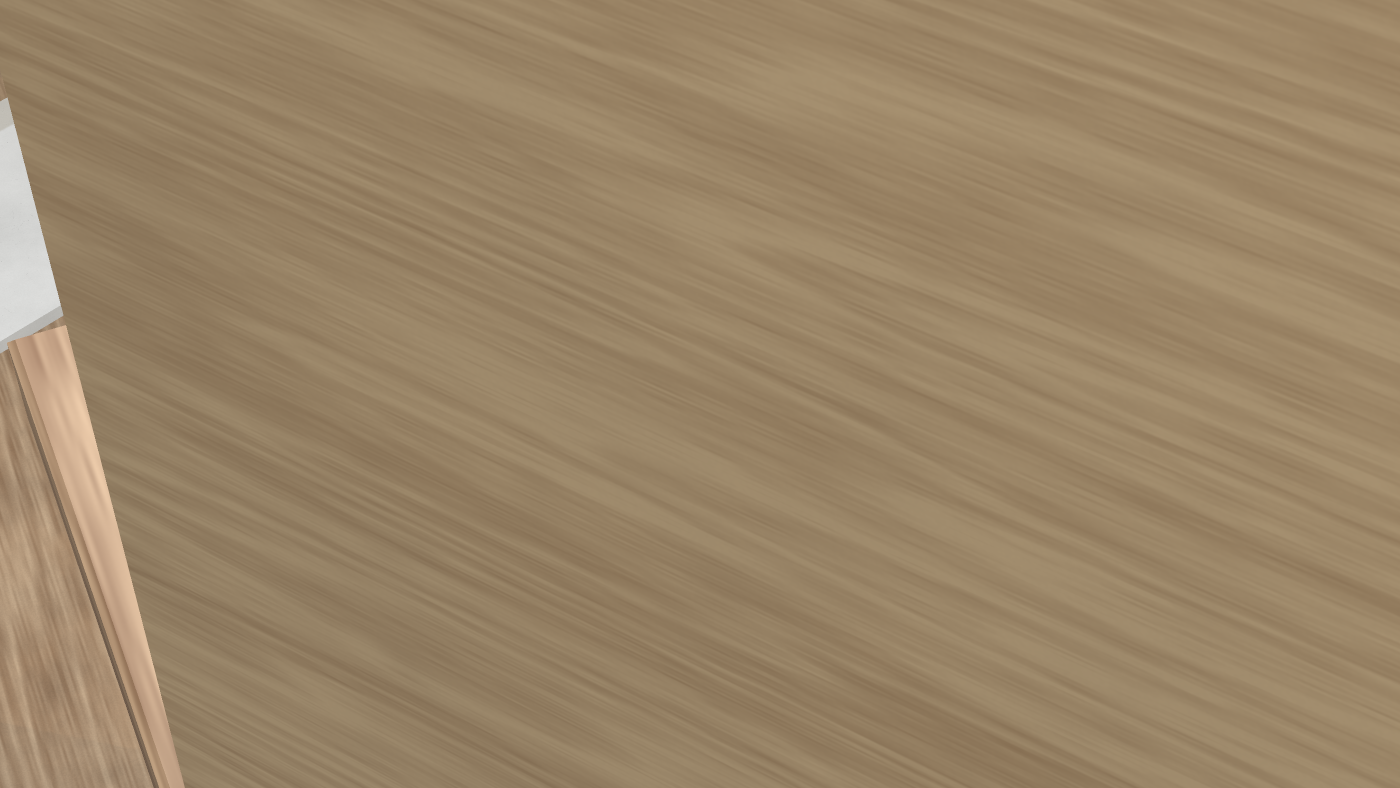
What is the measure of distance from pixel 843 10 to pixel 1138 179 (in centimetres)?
3.9

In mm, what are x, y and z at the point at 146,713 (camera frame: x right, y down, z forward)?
(-118, 68, 614)

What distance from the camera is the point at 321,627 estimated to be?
1.599 feet

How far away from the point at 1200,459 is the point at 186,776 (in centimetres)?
27.6

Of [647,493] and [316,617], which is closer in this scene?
[647,493]

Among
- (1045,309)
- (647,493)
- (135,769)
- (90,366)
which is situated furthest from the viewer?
(135,769)

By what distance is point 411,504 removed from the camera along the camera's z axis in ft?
1.464

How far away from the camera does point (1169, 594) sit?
1.172 ft

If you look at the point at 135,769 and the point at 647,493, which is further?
the point at 135,769

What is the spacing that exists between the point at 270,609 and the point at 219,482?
29 millimetres

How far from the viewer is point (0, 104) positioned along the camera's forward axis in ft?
5.839

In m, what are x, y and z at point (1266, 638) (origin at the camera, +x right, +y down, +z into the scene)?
(0.069, 0.030, 0.352)

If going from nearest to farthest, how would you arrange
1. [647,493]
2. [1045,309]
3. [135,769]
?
[1045,309] < [647,493] < [135,769]

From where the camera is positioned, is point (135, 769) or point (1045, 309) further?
point (135, 769)

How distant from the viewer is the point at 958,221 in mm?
337

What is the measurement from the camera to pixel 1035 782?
398 mm

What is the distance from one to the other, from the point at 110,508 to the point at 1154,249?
38.5cm

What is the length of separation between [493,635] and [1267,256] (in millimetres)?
180

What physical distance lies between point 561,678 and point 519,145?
10.9 cm

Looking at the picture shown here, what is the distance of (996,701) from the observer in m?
0.391

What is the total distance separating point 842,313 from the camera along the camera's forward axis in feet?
1.179

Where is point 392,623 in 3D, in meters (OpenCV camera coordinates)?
(-0.050, 0.038, 0.473)

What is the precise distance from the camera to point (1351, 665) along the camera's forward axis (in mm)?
346
